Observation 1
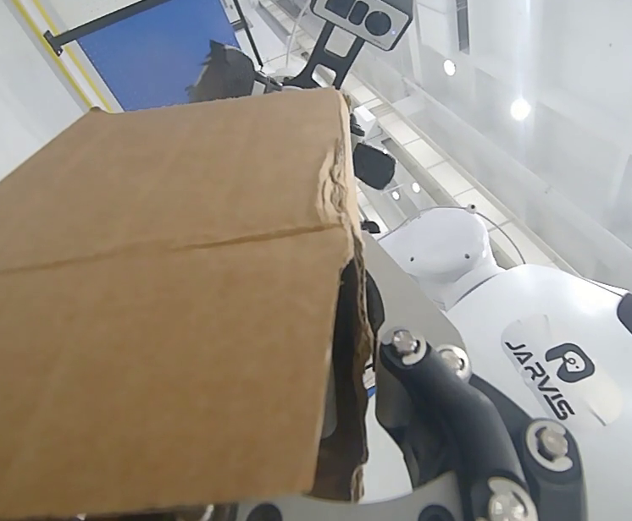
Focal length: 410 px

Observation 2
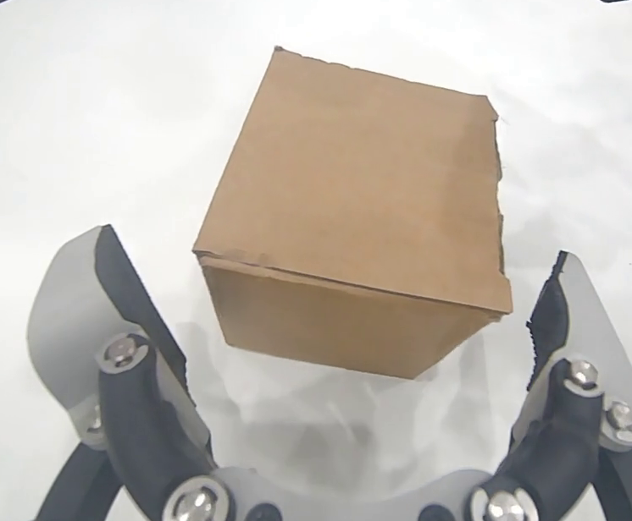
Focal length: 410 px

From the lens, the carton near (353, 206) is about 10.7 centimeters away.
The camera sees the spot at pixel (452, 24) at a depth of 29.6 centimeters.
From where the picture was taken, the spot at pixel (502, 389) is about 16.9 centimeters away.
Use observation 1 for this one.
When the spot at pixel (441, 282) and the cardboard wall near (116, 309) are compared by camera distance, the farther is the spot at pixel (441, 282).
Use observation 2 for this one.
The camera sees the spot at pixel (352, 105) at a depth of 12.4 centimeters.
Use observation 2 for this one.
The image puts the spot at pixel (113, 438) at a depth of 6.9 centimeters.
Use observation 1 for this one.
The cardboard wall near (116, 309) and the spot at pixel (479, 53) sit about 585.8 centimeters from each other.
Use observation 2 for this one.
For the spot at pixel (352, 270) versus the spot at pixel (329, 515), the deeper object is the spot at pixel (352, 270).
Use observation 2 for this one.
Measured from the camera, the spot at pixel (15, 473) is 14.2 centimeters away.
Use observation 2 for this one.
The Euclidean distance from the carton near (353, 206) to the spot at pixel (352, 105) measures 3.9 centimeters.
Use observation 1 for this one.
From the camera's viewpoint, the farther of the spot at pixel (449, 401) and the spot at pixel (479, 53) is the spot at pixel (479, 53).
